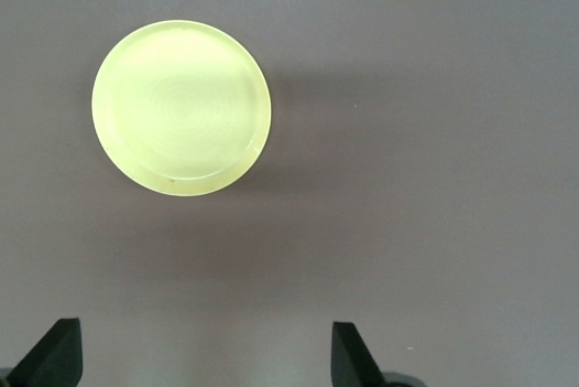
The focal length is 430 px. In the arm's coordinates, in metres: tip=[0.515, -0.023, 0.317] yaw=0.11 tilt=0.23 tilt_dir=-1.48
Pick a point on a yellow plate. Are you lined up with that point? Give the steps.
Yellow plate: at (181, 100)
Where the gripper would land: (225, 129)
Error right in the picture ≈ -0.047 m
Error up in the picture ≈ 0.031 m
Picture right, in the arm's axes = (cos(yaw), sin(yaw)) = (cos(0.11), sin(0.11)) = (0.994, 0.110)
Picture up, in the arm's axes = (-sin(yaw), cos(yaw)) = (-0.110, 0.994)
Move = error right · picture right + error up · picture up = -0.047 · (0.994, 0.110) + 0.031 · (-0.110, 0.994) = (-0.050, 0.026) m
Goal = tip + move = (0.515, -0.023) + (-0.050, 0.026) = (0.465, 0.003) m
Length of the move = √((-0.050)² + 0.026²) = 0.056 m
Lined up (within 0.02 m)? 0.056 ≥ 0.02, so no
